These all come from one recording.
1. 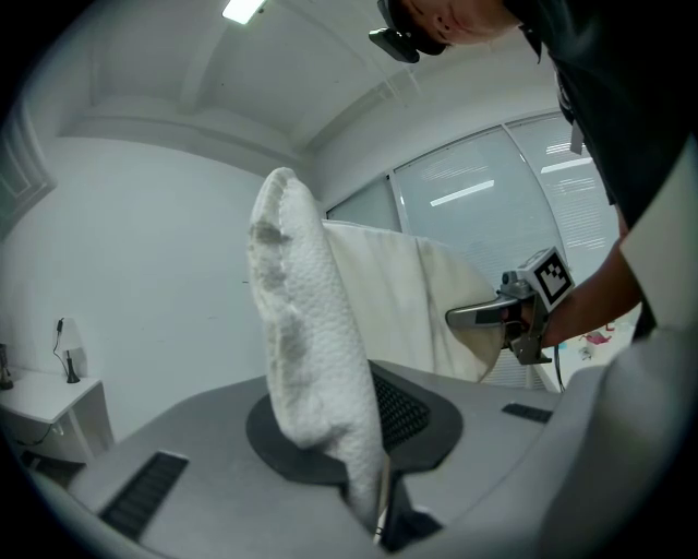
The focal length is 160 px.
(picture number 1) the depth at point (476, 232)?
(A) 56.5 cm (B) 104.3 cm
(B) 104.3 cm
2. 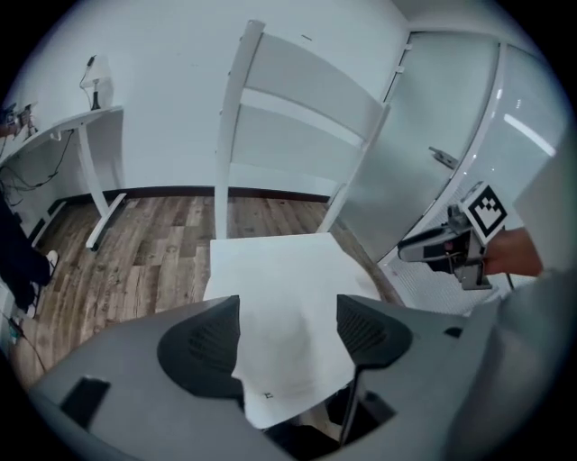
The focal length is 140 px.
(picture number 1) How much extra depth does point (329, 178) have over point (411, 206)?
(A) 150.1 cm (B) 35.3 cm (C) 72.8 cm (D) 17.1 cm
(C) 72.8 cm
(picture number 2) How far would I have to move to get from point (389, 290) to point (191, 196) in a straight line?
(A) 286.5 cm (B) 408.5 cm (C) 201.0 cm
(C) 201.0 cm
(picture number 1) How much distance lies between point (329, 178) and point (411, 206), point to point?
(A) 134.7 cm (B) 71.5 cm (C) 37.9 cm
(A) 134.7 cm
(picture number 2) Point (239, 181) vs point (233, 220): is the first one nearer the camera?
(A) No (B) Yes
(A) No
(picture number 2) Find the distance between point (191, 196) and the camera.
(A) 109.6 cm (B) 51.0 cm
(A) 109.6 cm
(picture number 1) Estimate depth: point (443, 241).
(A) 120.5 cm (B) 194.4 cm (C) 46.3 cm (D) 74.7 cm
(A) 120.5 cm
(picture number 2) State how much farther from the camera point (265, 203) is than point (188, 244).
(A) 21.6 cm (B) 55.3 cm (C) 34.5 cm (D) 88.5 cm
(B) 55.3 cm
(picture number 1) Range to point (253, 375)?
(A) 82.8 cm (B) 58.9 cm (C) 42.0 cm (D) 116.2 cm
(D) 116.2 cm
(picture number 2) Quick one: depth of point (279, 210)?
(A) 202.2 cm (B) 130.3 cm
(B) 130.3 cm
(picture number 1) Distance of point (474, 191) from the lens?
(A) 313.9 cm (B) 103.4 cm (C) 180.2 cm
(B) 103.4 cm
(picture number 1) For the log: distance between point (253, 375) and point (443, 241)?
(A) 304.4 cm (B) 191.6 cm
(B) 191.6 cm
